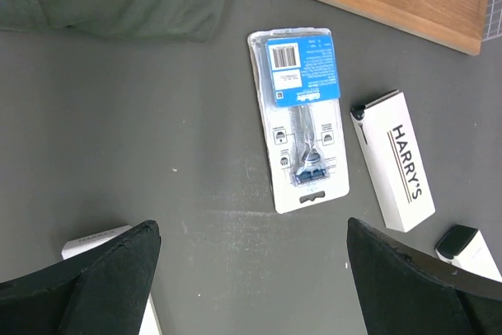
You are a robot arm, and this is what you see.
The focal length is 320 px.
Prompt: How far forward until the jaws are level with the white box seen at (382, 121)? No need to be exact.
Response: 218 millimetres

Prompt: Check: the white label seen at (288, 78) lies to the left of the end effector? Write 1 for yes and 0 for no.
Response: 0

Prompt: State the lateral offset of the white box seen at (382, 121) with respect to the gripper tips. No need to be exact.
Response: 150 millimetres right

